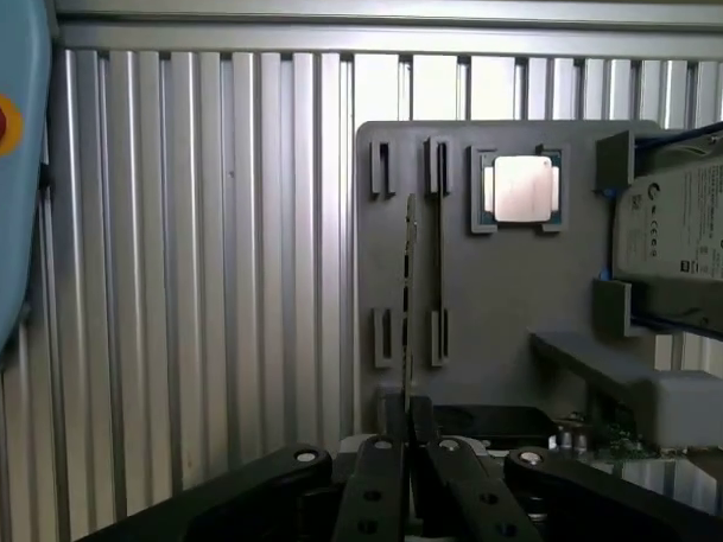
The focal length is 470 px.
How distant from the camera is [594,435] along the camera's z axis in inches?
10.16

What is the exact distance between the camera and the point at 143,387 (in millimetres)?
316

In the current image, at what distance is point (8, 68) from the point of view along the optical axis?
260 millimetres

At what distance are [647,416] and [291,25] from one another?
302 millimetres

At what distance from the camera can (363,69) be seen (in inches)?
12.24

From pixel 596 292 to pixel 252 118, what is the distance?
0.258 meters

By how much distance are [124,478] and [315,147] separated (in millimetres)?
263

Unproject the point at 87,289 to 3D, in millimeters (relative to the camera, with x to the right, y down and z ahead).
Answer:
(-184, 13, 312)

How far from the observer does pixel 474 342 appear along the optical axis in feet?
1.030

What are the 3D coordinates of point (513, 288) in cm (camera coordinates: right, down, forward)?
(10.2, 1.2, 31.3)

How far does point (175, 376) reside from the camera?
318 mm

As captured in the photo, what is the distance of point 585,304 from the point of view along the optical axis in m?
0.315

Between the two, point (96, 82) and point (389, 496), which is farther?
point (96, 82)

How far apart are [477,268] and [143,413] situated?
0.247m

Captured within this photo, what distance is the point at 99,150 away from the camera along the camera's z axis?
30.8 centimetres

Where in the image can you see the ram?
(411,281)

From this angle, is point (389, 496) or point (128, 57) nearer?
point (389, 496)

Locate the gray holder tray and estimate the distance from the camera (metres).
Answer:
(486, 293), 0.312 metres

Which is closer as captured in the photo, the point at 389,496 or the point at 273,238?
the point at 389,496
